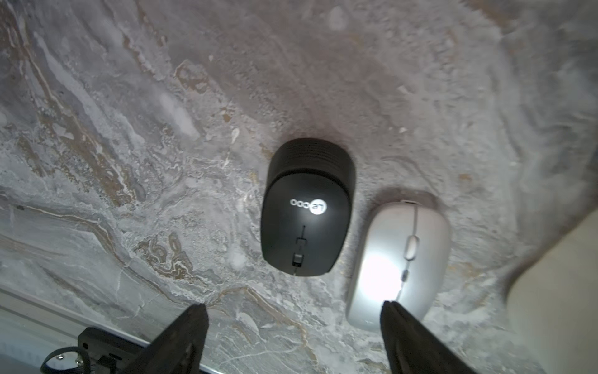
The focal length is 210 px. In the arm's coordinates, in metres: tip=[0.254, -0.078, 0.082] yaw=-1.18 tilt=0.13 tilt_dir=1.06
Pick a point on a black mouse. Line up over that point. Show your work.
Black mouse: at (307, 207)
Going straight down, the gripper lands at: (299, 249)
Gap right in the picture ~ 0.004 m
Gap up in the picture ~ 0.029 m
Picture right, in the arm's axes = (cos(yaw), sin(yaw)) = (cos(-1.18), sin(-1.18)) = (0.381, -0.925)
Picture up, in the arm's axes = (-sin(yaw), cos(yaw)) = (0.925, 0.381)
Move = gap right * picture right + gap up * picture up = 0.004 * (0.381, -0.925) + 0.029 * (0.925, 0.381) = (0.028, 0.007) m
Goal = tip + move = (0.254, -0.078) + (0.028, 0.007) = (0.282, -0.071) m
Distance to move = sqrt(0.028**2 + 0.007**2) = 0.029 m
Already lined up (within 0.02 m)? 0.029 >= 0.02, so no
